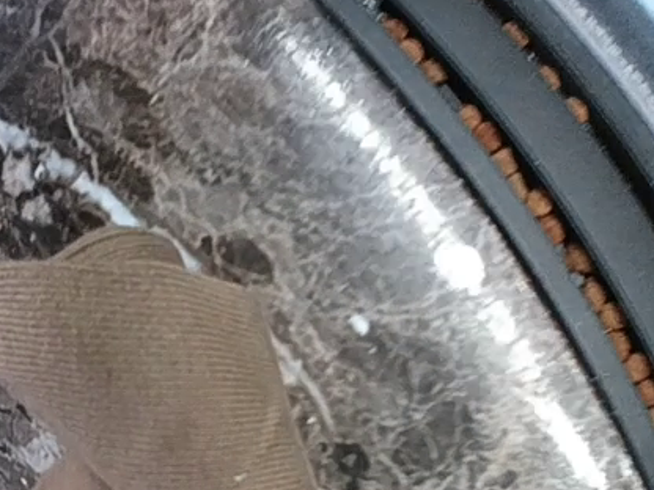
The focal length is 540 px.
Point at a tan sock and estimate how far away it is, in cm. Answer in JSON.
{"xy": [143, 362], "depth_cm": 8.2}
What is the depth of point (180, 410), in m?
0.082
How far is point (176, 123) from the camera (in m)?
0.137
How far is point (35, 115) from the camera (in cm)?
14.5
